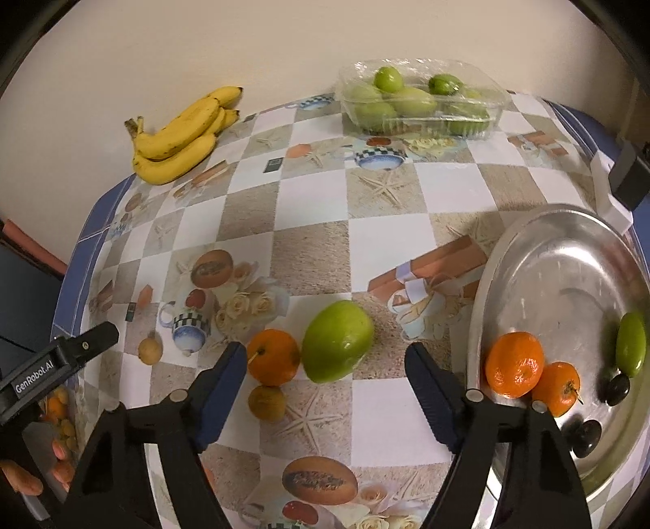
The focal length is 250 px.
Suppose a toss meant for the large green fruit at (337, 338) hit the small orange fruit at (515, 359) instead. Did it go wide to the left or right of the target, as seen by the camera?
right
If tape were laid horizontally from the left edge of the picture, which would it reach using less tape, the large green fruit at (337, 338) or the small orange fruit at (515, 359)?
the large green fruit
